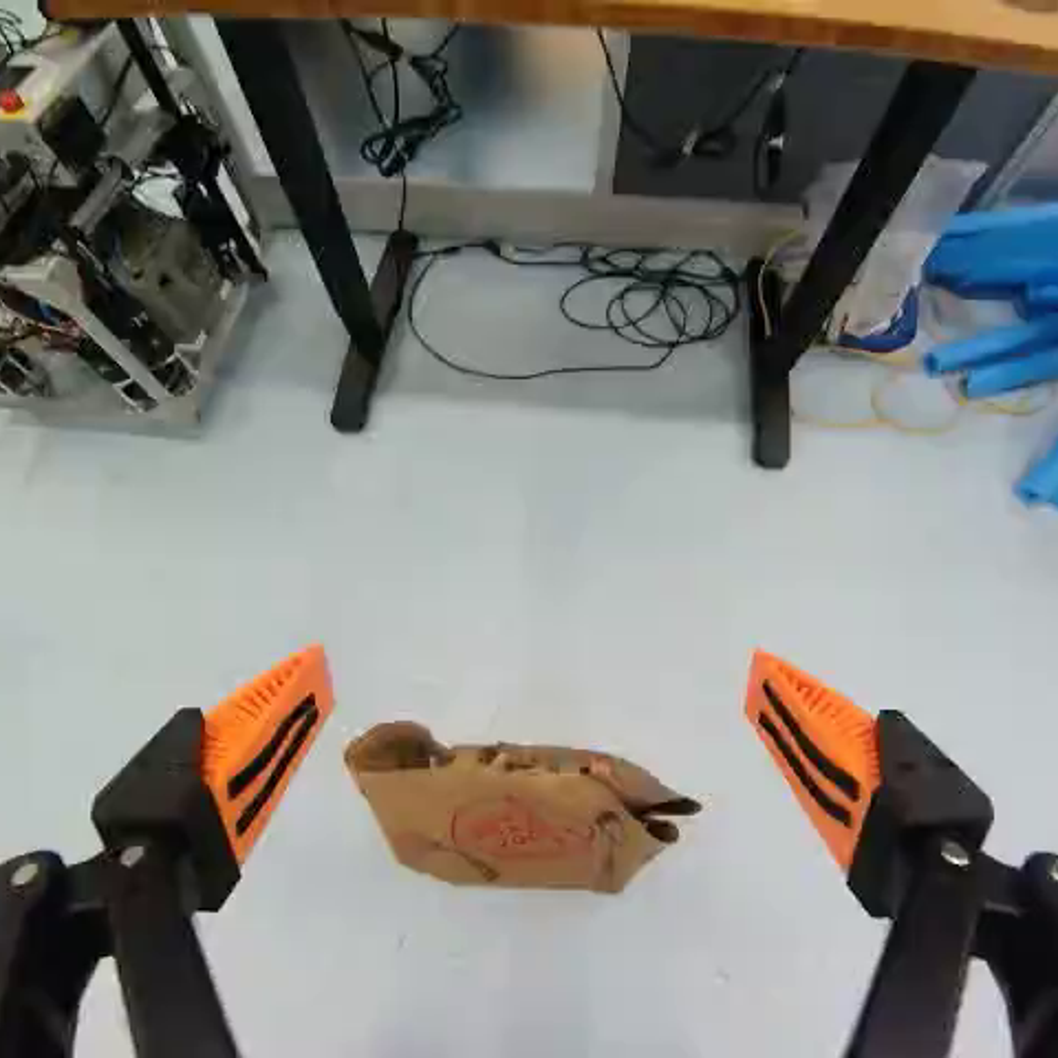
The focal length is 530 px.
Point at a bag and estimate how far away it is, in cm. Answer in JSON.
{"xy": [514, 823], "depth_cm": 61.2}
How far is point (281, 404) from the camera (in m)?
1.122
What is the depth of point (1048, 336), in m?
1.084
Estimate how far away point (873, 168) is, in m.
0.714
